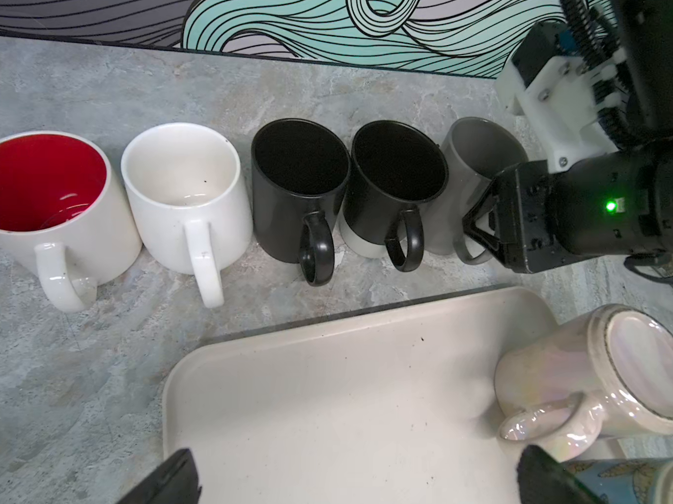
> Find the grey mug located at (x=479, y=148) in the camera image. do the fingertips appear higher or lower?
lower
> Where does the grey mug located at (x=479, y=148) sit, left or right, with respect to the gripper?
right
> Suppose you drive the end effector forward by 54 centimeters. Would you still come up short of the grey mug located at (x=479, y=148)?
no
